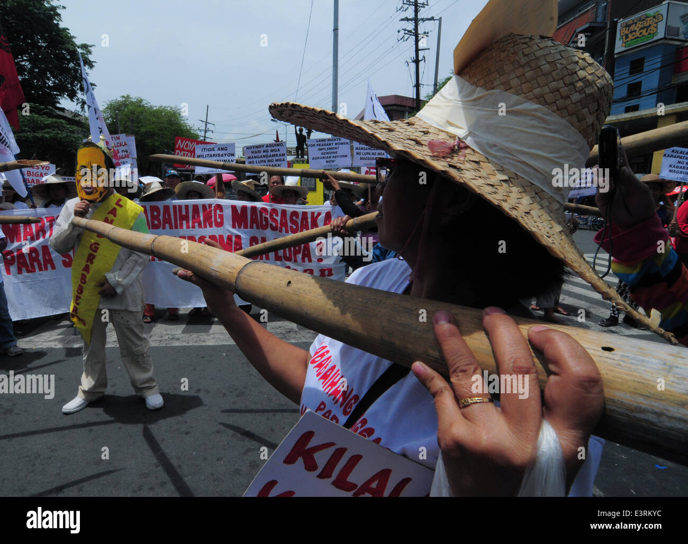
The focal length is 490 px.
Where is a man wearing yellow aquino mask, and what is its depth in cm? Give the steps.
Position in the image: (106, 280)
Edge pixels: (89, 142), (149, 408)
Apparent span = √((149 − 89)² + (408 − 142)²) = 273 px
True span ≈ 160.0 cm
Depth = focal length × true span / apparent span = 490 × 160.0 / 273 = 287.2 cm
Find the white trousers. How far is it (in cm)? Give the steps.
Position in the image: (127, 353)
Edge pixels: (101, 396), (125, 310)
Apparent span = √((125 − 101)² + (396 − 310)²) = 89 px
True span ≈ 53.4 cm
Depth = focal length × true span / apparent span = 490 × 53.4 / 89 = 294.0 cm
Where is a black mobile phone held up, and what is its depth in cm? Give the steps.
Position in the image: (610, 148)
Edge pixels: (608, 124), (612, 173)
Apparent span = √((612 − 608)² + (173 − 124)²) = 49 px
True span ≈ 13.2 cm
Depth = focal length × true span / apparent span = 490 × 13.2 / 49 = 132.0 cm
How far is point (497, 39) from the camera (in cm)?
114.9
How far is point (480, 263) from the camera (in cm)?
118.9
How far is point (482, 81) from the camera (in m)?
1.127
